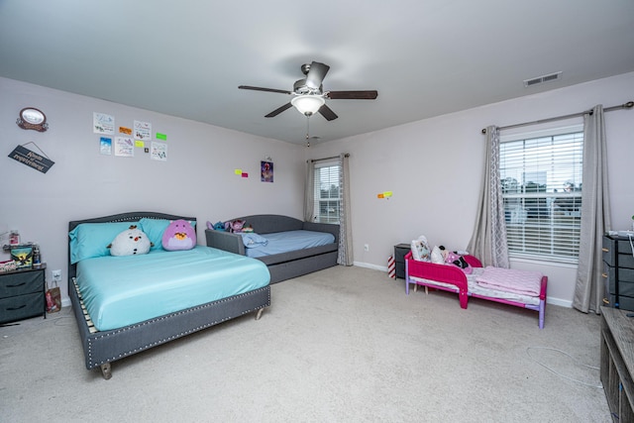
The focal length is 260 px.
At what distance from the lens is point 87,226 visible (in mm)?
3045

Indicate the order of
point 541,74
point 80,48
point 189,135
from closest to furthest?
1. point 80,48
2. point 541,74
3. point 189,135

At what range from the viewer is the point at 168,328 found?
6.63ft

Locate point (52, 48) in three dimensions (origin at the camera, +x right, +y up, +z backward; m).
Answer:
(-2.21, 1.37, -2.21)

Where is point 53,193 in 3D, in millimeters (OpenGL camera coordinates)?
(-3020, 205, -3023)

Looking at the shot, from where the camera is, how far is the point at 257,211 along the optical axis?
507cm

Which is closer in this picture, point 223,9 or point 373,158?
point 223,9

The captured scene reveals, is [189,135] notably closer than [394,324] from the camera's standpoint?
No

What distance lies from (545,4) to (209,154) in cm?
422

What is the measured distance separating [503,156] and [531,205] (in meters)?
0.71

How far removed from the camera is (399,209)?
442 centimetres

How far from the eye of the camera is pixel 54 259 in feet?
9.98

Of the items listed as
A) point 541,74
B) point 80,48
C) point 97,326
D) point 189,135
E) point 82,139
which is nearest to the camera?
point 97,326

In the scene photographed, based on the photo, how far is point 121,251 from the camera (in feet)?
9.75

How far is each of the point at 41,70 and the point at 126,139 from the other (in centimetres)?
102

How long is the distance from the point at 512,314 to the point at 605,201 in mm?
1491

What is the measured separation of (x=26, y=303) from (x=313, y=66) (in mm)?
3541

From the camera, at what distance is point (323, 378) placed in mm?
1787

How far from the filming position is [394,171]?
4.46m

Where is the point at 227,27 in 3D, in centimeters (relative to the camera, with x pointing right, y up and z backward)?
(-67, 137, -196)

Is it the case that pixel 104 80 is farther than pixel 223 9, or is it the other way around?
pixel 104 80

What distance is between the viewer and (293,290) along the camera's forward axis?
3.59 meters

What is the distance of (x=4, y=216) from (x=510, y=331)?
17.0 feet
